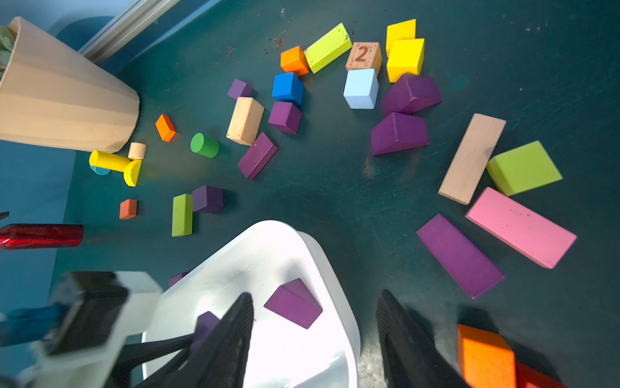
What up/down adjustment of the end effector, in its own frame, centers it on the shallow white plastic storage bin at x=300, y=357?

176 mm down

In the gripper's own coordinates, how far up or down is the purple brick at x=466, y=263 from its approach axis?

44 mm down

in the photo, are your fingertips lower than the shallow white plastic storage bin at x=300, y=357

no

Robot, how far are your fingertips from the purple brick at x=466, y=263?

150 mm

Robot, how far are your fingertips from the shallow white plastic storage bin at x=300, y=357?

190 mm

